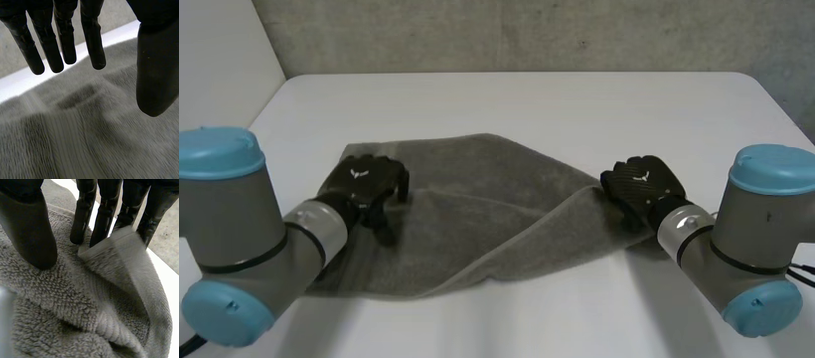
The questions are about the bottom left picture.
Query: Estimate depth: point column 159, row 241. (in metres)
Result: It's 0.563 metres away.
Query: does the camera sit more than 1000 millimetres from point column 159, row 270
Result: no
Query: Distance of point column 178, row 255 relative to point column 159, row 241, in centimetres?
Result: They're about 8.6 centimetres apart.
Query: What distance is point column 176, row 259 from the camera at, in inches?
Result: It's 21.4 inches away.
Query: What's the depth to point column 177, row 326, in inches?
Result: Somewhere near 14.3 inches.
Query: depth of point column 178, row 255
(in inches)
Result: Approximately 21.1 inches.
